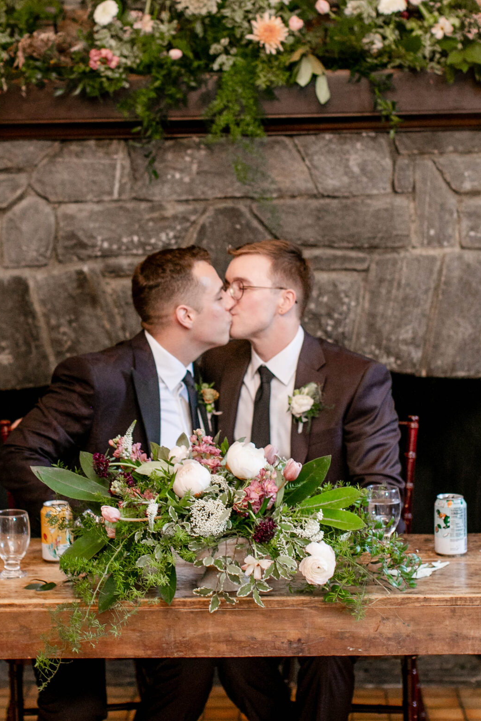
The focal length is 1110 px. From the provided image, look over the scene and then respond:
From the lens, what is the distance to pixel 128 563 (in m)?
2.19

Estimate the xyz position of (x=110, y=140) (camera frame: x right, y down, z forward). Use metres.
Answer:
(-0.41, -0.69, 3.42)

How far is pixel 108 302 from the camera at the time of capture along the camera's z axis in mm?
3513

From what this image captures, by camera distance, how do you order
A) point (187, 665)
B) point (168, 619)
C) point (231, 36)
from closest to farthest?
point (168, 619) < point (187, 665) < point (231, 36)

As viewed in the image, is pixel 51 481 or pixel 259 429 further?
pixel 259 429

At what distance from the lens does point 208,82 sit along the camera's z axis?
10.8ft

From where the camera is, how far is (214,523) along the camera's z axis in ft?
6.94

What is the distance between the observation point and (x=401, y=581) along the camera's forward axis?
2.26 meters

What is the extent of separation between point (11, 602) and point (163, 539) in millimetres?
335

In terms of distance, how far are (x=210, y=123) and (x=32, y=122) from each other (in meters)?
0.54

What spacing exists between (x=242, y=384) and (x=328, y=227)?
658 millimetres

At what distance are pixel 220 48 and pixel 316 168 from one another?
484 mm

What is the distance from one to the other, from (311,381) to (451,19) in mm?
1153

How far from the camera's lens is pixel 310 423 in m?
2.93

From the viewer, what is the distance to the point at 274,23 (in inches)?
125

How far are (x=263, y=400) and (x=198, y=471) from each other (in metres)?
0.88

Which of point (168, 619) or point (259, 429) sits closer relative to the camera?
point (168, 619)

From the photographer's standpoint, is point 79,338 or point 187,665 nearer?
point 187,665

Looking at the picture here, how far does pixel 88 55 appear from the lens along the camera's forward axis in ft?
10.6

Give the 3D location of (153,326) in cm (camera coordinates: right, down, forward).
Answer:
(-24, -9, 299)

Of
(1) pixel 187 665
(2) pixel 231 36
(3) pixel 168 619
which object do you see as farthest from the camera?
(2) pixel 231 36

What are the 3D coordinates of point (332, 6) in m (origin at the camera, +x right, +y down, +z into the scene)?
(0.29, -1.11, 3.43)

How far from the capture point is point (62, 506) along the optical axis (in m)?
2.40
